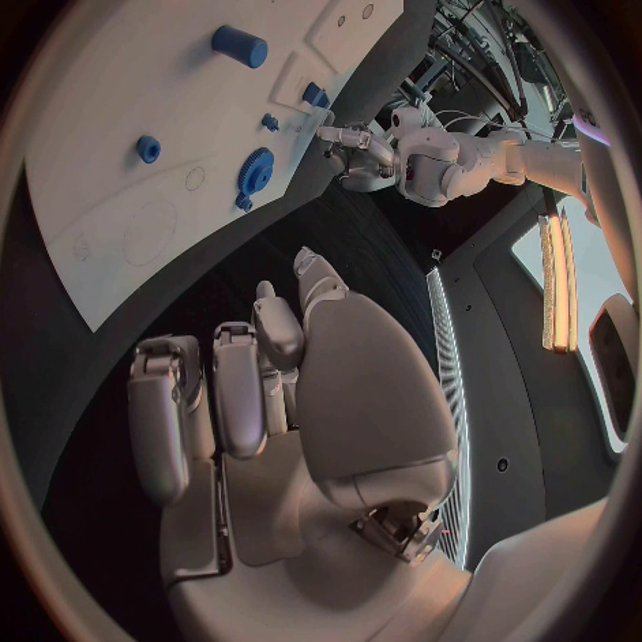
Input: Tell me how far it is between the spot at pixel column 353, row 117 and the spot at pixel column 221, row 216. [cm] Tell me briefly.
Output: 41.1 cm
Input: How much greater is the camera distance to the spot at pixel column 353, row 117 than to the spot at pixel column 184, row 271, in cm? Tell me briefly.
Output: 12.4 cm behind.
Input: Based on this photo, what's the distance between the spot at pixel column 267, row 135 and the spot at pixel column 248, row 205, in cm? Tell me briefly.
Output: Somewhere around 8.8 cm.
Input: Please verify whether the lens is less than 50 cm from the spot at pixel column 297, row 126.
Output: Yes
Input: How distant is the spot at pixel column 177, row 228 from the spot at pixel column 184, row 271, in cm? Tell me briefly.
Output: ~10.6 cm
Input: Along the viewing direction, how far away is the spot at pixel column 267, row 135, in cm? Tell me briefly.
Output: That's 18.7 cm.
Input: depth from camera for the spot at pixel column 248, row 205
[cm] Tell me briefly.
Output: It's about 24.5 cm away.
